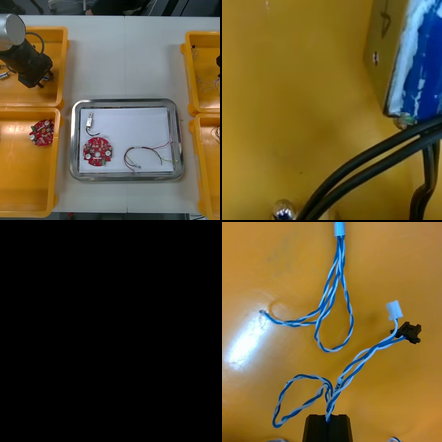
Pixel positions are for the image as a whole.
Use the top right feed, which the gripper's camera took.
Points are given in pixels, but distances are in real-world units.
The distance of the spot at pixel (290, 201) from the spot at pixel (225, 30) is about 5cm.
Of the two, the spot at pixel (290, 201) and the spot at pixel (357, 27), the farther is the spot at pixel (290, 201).
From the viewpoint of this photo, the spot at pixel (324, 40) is 8cm away.
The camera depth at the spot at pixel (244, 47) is 7cm.
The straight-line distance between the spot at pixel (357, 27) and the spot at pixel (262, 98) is 2cm.
